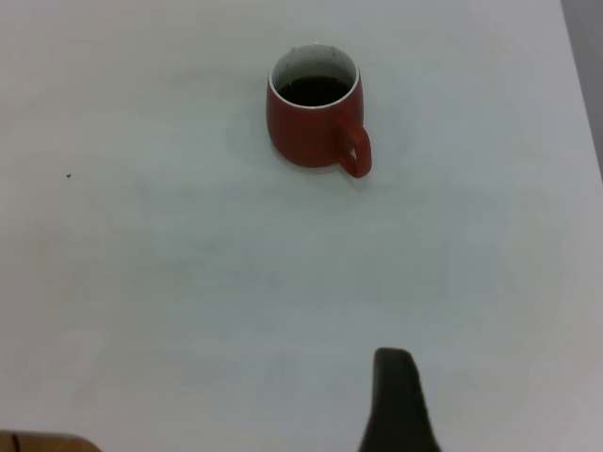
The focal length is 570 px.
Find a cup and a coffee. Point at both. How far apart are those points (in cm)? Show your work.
Cup: at (313, 136), depth: about 51.4 cm
Coffee: at (317, 89), depth: about 55.1 cm
Offset in the image plane: about 5.0 cm
Depth offset = 55.1 - 51.4 = 3.7 cm
Distance = sqrt(offset in the image plane^2 + depth offset^2) = sqrt(5.0^2 + 3.7^2) = 6.2 cm
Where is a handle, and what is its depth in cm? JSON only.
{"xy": [359, 167], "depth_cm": 52.0}
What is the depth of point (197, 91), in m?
0.613
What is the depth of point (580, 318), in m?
0.489
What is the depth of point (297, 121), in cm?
50.3
